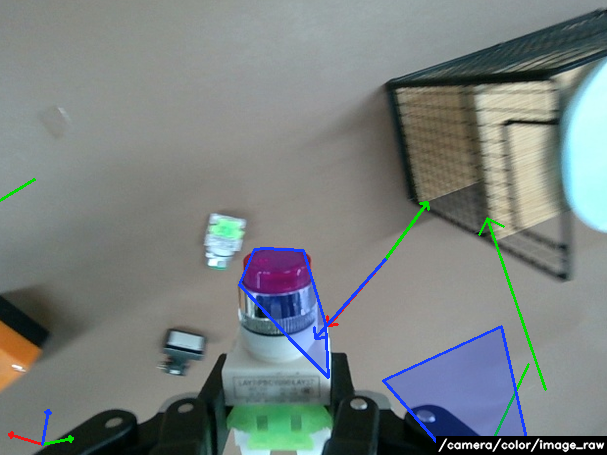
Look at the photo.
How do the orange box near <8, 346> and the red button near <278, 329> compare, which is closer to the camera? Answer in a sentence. The red button is closest.
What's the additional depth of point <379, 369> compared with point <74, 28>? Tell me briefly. Just about 22.4 cm.
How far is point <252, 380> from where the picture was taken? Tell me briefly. Looks like 13.2 cm.
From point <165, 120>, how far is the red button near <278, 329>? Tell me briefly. approx 34.8 cm
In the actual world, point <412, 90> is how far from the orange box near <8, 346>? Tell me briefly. Around 50.7 cm, point to point.
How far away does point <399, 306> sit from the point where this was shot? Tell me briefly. Around 56.0 cm.
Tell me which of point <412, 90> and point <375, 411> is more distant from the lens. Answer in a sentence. That's point <412, 90>.
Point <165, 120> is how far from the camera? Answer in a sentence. It's 41.0 cm away.
